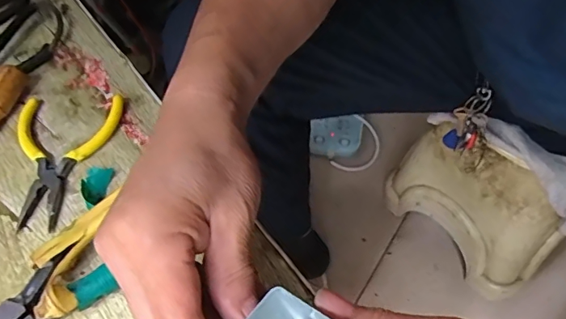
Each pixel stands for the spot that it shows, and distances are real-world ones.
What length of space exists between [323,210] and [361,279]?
0.493 feet

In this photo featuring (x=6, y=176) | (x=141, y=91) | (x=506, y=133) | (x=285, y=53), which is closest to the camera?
(x=285, y=53)

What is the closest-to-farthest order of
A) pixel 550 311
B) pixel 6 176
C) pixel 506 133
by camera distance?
pixel 6 176 → pixel 506 133 → pixel 550 311

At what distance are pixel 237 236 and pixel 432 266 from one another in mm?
639

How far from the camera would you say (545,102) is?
355 millimetres

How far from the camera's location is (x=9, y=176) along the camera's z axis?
383mm

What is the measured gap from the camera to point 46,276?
313mm

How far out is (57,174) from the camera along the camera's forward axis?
14.68 inches

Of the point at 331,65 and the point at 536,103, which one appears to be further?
the point at 331,65

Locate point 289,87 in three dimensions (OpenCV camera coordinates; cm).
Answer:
(0.8, -6.5, 42.7)

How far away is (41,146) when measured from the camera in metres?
0.401

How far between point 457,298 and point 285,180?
0.409 meters

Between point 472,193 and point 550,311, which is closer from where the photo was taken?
point 472,193

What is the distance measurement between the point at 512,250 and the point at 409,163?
0.210 meters

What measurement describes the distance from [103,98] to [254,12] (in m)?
0.179

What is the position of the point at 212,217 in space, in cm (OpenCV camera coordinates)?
(-3.4, 2.9, 23.7)

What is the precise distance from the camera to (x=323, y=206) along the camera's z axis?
0.881 metres

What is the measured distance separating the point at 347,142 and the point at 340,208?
0.140m

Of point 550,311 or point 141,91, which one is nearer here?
point 141,91

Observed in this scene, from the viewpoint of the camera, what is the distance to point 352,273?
79.6 centimetres

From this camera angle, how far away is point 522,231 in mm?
642

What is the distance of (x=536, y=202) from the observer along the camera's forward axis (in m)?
0.599

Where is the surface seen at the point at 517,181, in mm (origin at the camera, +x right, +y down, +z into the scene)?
(312, 30, 595)
